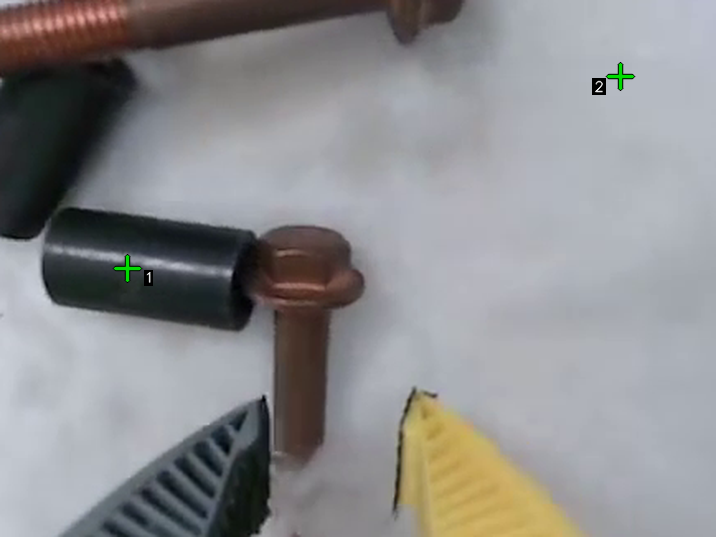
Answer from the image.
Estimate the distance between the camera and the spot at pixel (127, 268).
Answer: 124 mm.
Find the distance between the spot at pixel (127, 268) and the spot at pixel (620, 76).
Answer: 87 mm.
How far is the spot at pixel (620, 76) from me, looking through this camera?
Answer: 124 mm.
